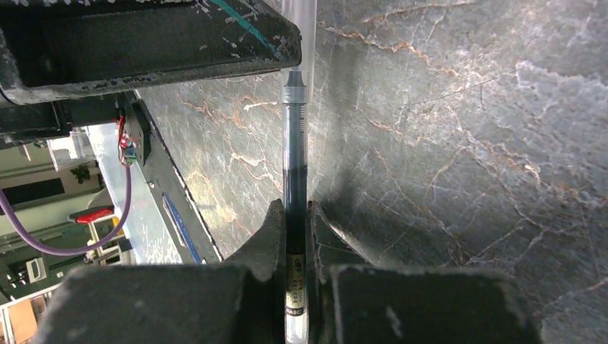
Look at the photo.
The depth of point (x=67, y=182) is 565.7 cm.
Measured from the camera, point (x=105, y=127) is 61.4 cm away.
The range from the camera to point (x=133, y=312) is 3.2 cm.
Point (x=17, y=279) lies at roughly 500.2 cm from the camera.
